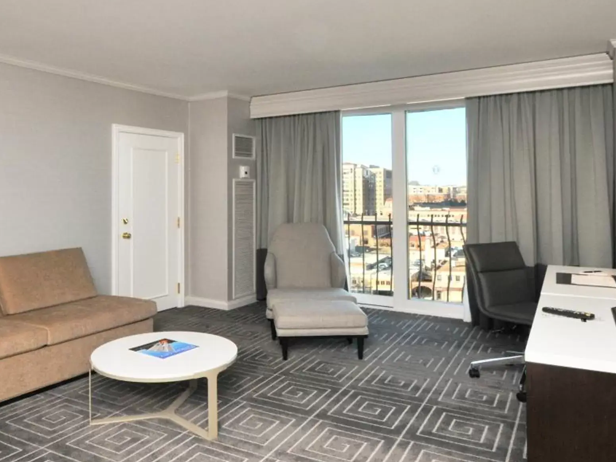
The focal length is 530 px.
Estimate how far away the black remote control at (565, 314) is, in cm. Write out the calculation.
Edge pixels: (541, 309), (595, 317)
Actual size across the view ≈ 25.9 cm
Size in the image = sqrt((595 - 541)^2 + (317 - 309)^2) = 55 px
Depth = focal length * actual size / size in the image = 530 * 25.9 / 55 = 249.6 cm
